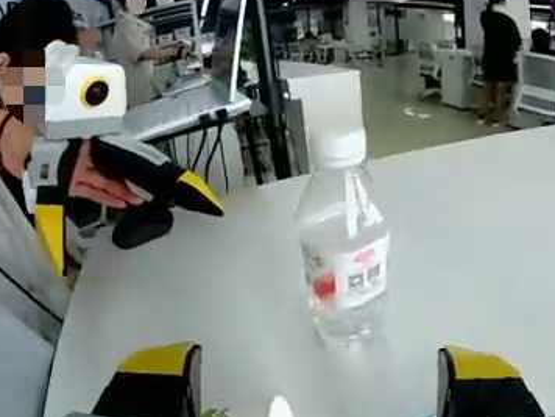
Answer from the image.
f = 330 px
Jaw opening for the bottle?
The real width of the bottle is roughly 55 mm.
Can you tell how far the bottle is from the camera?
In camera coordinates, the bottle has a depth of 190 mm.
